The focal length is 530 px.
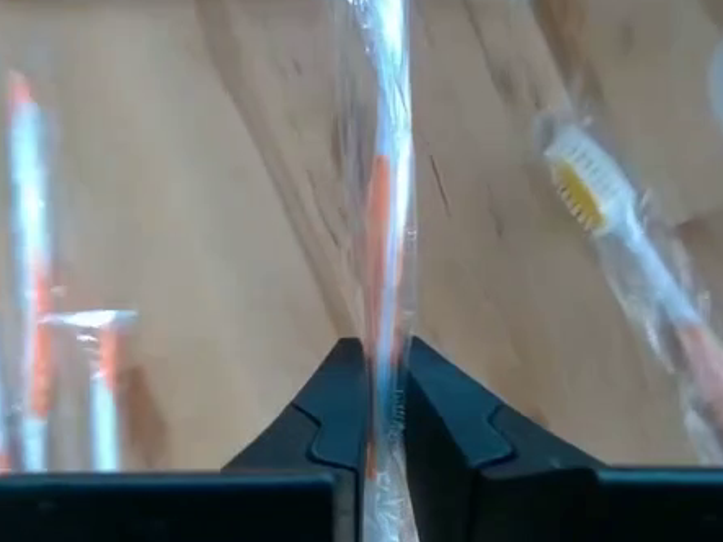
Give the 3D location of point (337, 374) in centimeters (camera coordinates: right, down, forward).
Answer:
(-0.4, 1.7, 8.4)

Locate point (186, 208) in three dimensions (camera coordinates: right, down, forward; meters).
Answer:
(-0.059, -0.021, 0.174)

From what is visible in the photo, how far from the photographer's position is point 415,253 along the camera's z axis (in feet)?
0.542

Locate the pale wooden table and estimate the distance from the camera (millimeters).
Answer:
(212, 186), 173 millimeters

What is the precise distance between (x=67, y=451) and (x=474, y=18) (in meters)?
0.196

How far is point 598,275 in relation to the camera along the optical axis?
159 millimetres

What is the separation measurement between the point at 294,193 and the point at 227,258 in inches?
1.22

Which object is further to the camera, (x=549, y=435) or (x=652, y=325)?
(x=652, y=325)

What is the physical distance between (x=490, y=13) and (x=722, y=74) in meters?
0.068

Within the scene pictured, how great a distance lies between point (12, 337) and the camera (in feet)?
0.588

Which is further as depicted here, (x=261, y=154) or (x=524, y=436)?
(x=261, y=154)

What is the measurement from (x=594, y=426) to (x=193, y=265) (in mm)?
135

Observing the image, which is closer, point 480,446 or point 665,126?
point 480,446

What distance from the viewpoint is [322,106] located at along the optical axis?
16.7 centimetres

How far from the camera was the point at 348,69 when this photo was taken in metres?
0.166

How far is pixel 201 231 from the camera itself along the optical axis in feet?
0.569

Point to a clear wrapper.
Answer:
(377,217)

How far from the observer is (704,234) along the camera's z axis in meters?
0.156

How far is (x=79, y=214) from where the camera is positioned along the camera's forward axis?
0.178m
